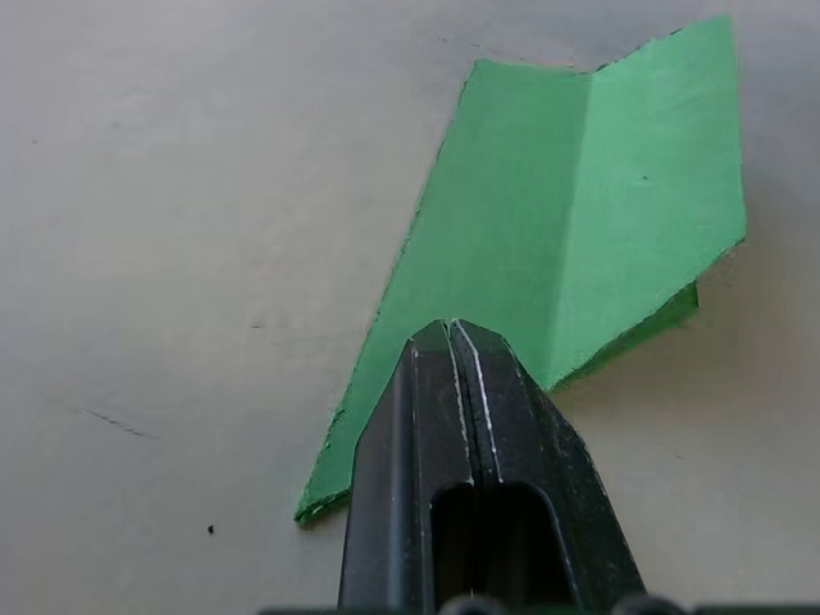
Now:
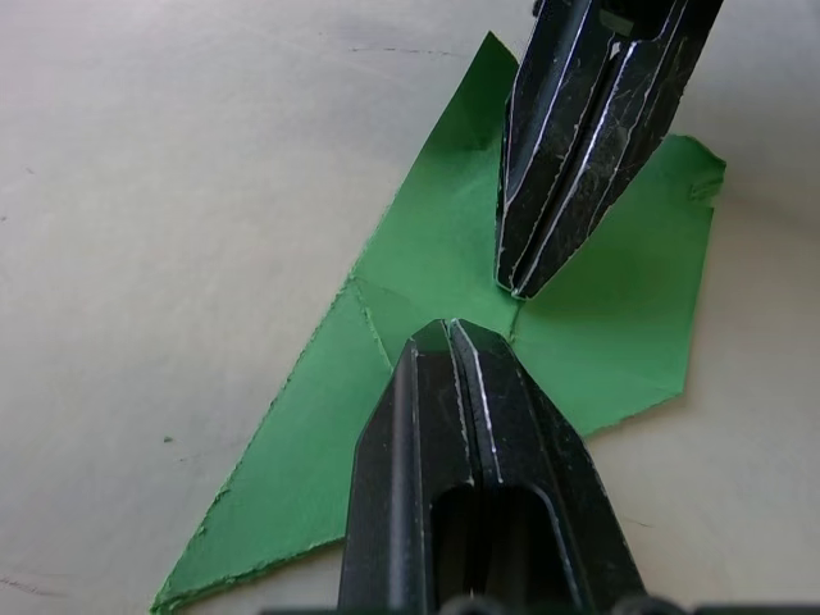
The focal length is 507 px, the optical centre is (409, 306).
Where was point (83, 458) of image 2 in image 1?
[177, 335]
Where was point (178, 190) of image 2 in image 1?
[275, 135]
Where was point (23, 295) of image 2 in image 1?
[132, 197]
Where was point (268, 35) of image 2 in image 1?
[363, 23]
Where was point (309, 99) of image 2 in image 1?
[396, 81]
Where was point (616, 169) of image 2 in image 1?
moved
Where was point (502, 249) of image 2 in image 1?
moved
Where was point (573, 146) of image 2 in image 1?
moved
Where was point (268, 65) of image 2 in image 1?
[361, 48]
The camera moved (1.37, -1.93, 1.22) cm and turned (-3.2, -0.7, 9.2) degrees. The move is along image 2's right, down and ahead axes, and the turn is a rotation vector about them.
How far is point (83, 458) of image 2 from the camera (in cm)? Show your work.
Same point in image 1: (177, 335)
Lens distortion: small
With the camera's turn undone = (177, 335) rotated by (3.2, 0.7, -9.2) degrees = (191, 343)
Shift in y = 343 - 458 = -115 px
Pixels from centre = 343 - 306 = 37 px
Depth = (focal length * move down - pixels from centre * move ahead) / shift = (507 * (-1.93) - 37 * 1.22) / (-115) = (-978.51 - 45.14) / (-115) = -1023.65 / (-115) = 8.9 cm
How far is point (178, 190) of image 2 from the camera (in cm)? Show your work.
Same point in image 1: (275, 135)
Lens distortion: small
With the camera's turn undone = (275, 135) rotated by (3.2, 0.7, -9.2) degrees = (251, 127)
Shift in x = 251 - 178 = 73 px
Pixels from centre = 251 - 409 = -158 px
Depth = (focal length * move right - pixels from centre * move ahead) / shift = (507 * 1.37 - (-158) * 1.22) / 73 = (694.59 - (-192.76)) / 73 = 887.35 / 73 = 12.2 cm
